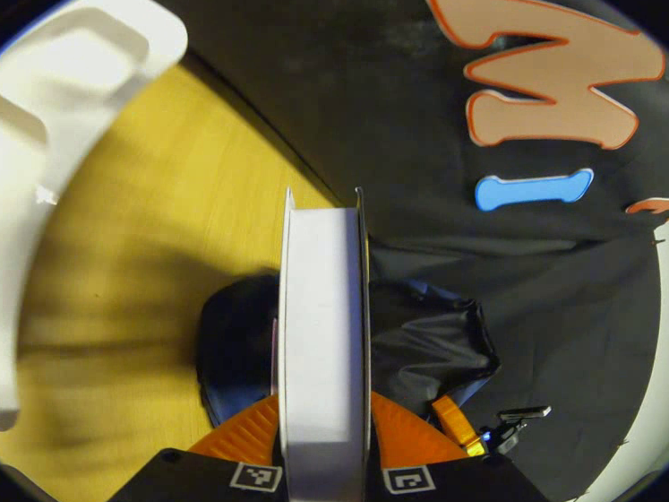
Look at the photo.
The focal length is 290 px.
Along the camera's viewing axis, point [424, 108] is 12.8 in out.
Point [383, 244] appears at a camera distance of 33.8 in.
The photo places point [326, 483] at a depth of 3.1 in.
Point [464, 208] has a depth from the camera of 23.9 in.
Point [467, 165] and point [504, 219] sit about 11.4 in from each other.
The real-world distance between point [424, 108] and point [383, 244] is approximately 22.3 in.
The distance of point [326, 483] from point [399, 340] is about 10.1 in.
